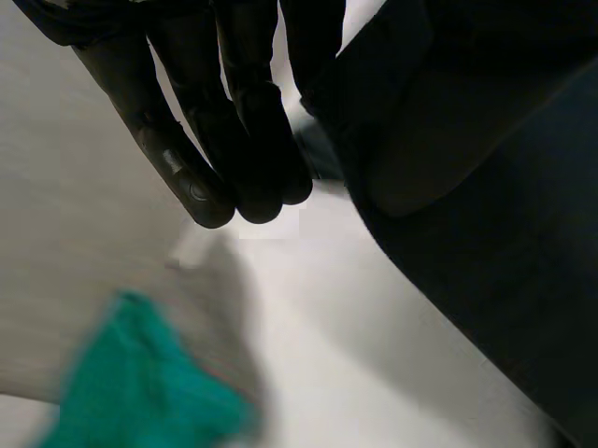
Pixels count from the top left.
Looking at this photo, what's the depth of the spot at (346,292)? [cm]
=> approx. 34.6 cm
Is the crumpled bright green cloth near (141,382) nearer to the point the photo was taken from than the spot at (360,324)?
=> no
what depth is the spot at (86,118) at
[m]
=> approx. 0.557 m
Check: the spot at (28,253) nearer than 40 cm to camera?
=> no
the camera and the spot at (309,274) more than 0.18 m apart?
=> yes
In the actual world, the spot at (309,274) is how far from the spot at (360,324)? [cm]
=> approx. 9.0 cm
